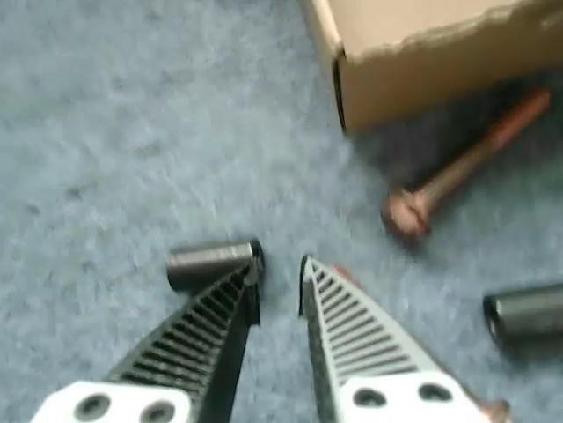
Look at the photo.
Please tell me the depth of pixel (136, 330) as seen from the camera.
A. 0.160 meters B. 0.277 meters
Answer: A.
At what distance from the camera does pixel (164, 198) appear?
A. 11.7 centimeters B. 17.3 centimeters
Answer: B.
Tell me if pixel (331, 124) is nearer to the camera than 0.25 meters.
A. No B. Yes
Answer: B.
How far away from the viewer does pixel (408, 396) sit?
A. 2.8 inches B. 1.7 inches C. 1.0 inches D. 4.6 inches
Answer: A.
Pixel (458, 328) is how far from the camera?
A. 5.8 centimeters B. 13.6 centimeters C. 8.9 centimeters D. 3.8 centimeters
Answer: B.
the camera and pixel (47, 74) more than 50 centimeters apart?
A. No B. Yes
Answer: A.
